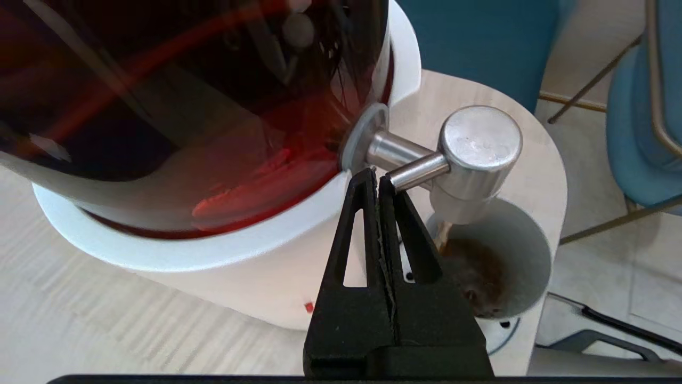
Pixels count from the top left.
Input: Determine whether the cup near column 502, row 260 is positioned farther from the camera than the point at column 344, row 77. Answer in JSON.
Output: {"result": true}
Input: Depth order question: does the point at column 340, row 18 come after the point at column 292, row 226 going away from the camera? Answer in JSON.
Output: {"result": false}
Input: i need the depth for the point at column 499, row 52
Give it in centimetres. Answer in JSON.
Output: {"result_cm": 90.2}
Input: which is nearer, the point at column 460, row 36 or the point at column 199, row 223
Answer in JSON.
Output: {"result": "point at column 199, row 223"}
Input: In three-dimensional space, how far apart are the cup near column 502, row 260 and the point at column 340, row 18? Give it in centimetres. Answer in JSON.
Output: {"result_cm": 20.6}
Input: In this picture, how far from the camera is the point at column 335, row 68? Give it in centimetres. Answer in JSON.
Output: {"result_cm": 11.8}
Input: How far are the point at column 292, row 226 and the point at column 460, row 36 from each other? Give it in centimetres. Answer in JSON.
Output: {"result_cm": 98.6}
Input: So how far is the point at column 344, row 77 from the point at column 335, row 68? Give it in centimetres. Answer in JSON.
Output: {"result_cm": 0.7}
